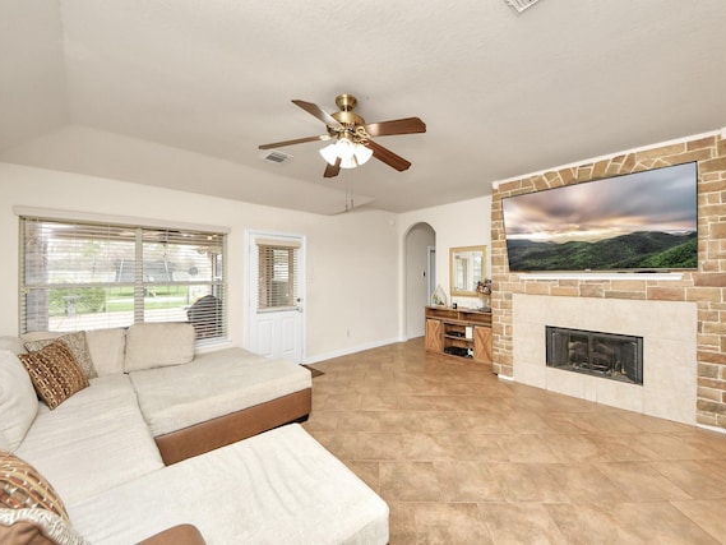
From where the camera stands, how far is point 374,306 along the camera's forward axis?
18.0ft

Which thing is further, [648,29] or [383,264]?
[383,264]

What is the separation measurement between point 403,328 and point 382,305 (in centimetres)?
73

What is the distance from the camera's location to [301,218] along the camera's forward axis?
4512 mm

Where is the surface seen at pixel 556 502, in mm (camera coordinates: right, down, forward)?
(1196, 1410, 1721)

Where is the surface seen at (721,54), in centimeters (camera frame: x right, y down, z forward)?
(206, -125, 156)

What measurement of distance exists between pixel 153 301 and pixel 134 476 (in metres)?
2.51

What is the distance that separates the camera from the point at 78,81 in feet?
6.17

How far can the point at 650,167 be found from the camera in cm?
268

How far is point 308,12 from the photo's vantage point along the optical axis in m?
1.37

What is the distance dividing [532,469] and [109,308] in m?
4.19

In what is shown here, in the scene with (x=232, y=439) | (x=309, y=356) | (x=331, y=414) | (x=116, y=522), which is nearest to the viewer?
(x=116, y=522)

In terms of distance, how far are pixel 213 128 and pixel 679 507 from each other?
13.6ft

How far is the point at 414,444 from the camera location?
2.34 m

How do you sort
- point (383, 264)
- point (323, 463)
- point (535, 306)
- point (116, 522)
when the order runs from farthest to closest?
point (383, 264)
point (535, 306)
point (323, 463)
point (116, 522)

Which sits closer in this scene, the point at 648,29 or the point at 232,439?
the point at 648,29

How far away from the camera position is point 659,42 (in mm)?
1499

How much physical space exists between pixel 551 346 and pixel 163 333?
14.3 ft

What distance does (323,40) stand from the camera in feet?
5.01

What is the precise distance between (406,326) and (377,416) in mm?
3235

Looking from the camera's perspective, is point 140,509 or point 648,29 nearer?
point 140,509

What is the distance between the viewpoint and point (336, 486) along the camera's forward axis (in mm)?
1256

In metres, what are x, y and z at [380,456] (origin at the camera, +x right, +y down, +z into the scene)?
(0.14, 1.40, 2.20)
